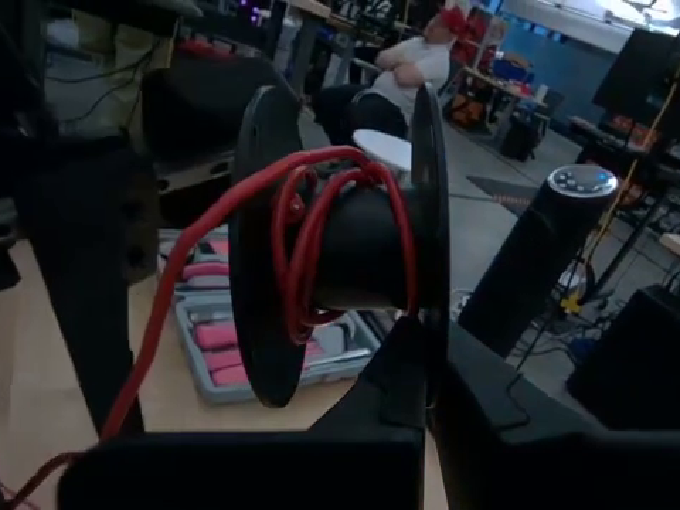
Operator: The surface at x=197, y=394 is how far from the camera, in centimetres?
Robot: 41.8cm
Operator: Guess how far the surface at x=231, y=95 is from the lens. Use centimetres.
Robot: 14.0cm
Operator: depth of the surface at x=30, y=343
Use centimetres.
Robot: 40.9cm
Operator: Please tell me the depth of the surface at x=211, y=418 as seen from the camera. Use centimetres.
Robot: 40.2cm
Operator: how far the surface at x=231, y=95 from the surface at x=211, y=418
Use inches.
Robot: 13.0in
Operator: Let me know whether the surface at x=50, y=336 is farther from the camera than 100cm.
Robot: no
